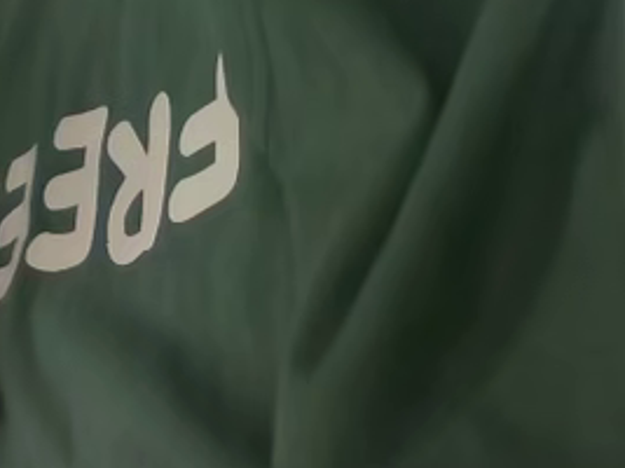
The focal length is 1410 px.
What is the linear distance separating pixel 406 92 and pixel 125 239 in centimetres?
13.5

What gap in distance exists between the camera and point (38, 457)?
418mm

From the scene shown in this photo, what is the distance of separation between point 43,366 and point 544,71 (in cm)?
21.1

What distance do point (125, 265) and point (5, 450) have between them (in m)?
0.08

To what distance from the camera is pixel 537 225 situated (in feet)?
0.89

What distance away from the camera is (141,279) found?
0.40 m

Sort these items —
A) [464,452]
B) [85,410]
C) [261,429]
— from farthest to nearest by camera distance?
1. [85,410]
2. [261,429]
3. [464,452]

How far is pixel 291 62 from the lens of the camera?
13.95 inches

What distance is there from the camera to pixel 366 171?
12.17 inches

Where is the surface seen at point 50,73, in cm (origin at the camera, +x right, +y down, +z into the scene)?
(-9.1, -5.6, 48.7)

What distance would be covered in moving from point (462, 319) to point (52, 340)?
0.633ft

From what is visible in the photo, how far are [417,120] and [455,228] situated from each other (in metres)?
0.03

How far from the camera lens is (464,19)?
30.7 cm

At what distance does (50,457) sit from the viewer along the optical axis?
412 mm

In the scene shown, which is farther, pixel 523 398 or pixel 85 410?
pixel 85 410

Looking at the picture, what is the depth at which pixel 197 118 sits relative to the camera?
0.40 m

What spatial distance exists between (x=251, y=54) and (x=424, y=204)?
0.378ft

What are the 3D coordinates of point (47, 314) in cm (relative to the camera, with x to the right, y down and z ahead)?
(-8.2, 2.5, 43.8)

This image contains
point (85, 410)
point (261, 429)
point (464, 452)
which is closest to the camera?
point (464, 452)

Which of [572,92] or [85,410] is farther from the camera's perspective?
[85,410]

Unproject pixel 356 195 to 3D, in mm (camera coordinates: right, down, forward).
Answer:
(10, -8, 308)

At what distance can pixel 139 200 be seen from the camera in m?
0.41

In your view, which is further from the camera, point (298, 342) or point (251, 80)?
point (251, 80)
